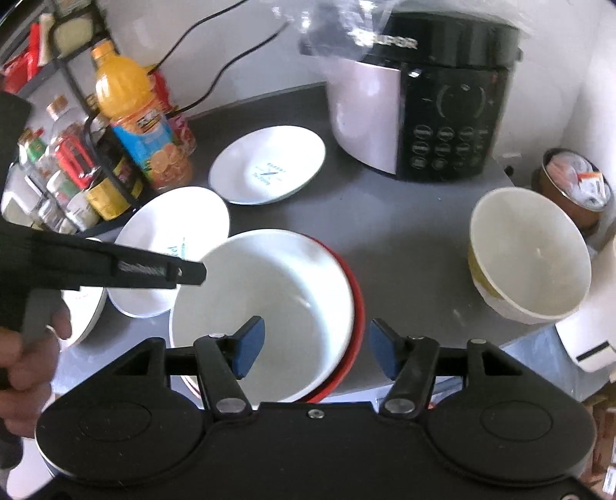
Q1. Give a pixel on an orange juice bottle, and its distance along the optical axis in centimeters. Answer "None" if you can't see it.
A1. (143,123), 32.6 cm

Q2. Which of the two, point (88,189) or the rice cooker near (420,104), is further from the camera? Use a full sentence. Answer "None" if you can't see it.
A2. Of point (88,189) and the rice cooker near (420,104), the one with the larger depth is point (88,189).

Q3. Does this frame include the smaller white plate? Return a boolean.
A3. true

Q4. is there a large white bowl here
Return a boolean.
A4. true

